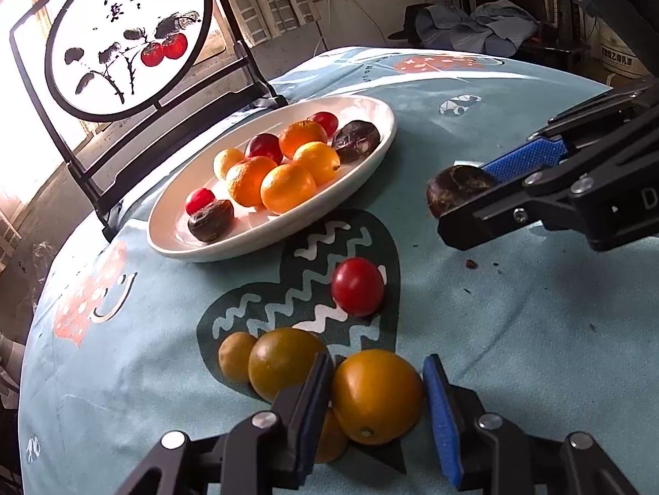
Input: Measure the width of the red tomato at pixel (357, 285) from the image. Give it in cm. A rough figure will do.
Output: My estimate is 3 cm.
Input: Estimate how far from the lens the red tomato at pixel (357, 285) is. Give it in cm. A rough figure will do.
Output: Its depth is about 15 cm.
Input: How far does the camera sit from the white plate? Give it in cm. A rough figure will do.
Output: It's 17 cm away.
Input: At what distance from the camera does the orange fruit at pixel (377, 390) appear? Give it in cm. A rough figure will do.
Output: Its depth is about 10 cm.
